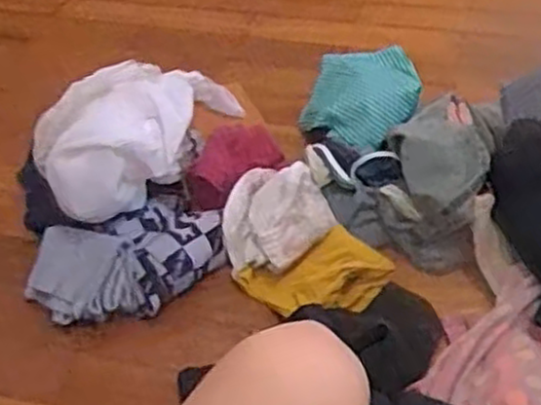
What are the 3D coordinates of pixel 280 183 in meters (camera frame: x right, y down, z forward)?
(0.014, -0.027, 1.114)

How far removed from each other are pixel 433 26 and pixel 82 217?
84.1cm

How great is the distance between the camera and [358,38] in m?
1.56

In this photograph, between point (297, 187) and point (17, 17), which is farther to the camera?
point (17, 17)

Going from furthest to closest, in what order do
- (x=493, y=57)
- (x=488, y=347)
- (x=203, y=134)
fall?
1. (x=493, y=57)
2. (x=203, y=134)
3. (x=488, y=347)

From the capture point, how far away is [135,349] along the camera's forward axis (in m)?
1.09

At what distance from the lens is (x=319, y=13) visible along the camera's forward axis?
162.9 centimetres

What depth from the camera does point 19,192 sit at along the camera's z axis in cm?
128.1

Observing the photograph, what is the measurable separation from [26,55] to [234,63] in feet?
1.61

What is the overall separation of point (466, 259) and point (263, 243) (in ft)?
0.93

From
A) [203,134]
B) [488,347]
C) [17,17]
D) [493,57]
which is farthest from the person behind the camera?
[17,17]

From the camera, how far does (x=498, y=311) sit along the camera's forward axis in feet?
3.23

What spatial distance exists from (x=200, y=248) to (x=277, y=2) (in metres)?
0.80

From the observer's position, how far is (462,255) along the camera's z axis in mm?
1076

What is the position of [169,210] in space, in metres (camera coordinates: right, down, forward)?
(-0.151, 0.012, 1.154)

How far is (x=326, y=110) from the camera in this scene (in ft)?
4.12

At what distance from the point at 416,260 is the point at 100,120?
486 mm

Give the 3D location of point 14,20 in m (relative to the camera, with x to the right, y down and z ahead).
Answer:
(-0.561, -0.398, 1.702)

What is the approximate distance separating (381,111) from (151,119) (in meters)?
0.38

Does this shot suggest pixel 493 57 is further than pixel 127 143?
Yes

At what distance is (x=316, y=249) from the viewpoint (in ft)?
3.47

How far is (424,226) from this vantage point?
3.568ft

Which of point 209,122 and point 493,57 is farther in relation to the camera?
point 493,57
